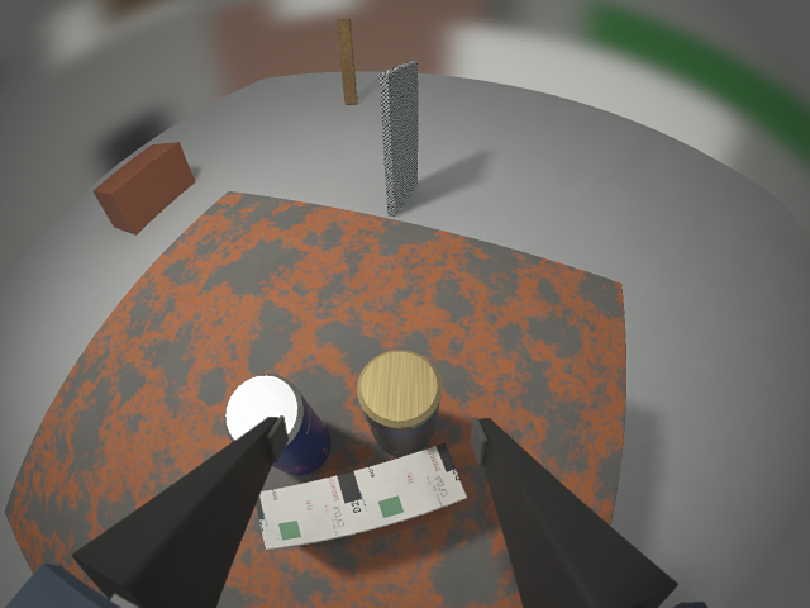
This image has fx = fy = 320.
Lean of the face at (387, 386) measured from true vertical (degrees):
90 deg
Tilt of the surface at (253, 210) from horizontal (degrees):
0 deg
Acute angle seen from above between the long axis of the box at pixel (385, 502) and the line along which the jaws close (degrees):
18 deg
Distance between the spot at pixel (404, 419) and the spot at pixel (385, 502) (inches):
2.9 inches
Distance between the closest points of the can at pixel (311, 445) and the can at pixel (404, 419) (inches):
1.8 inches
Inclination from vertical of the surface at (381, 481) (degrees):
90 deg
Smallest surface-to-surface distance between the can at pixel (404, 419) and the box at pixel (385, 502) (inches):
0.5 inches
